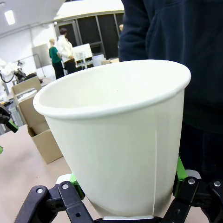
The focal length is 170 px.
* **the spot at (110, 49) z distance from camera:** 6.2 m
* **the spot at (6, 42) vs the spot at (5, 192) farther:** The spot at (6, 42)
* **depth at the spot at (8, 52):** 4.9 m
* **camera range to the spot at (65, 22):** 5.4 m
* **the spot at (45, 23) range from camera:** 5.2 m
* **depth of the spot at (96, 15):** 5.6 m
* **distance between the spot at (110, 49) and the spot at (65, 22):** 2.0 m
